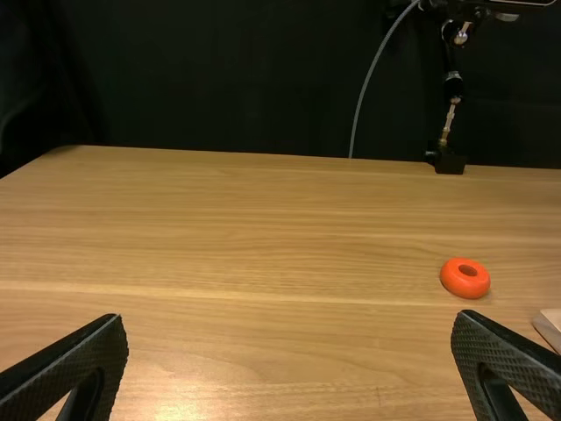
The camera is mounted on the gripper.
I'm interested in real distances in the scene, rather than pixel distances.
What's the straight distance from pixel (x=494, y=221) over to pixel (x=500, y=117)? A rough figure will do.
Answer:
34 cm
How far is pixel (x=543, y=222) from me, looking through this camera? A rough figure will do.
Answer:
45 cm
From where this photo was taken, how far away is pixel (x=370, y=63)? A rough figure will do.
Answer:
63 cm
How far does pixel (x=370, y=63) sit from pixel (x=473, y=90)? A rough figure will do.
Answer:
21 cm
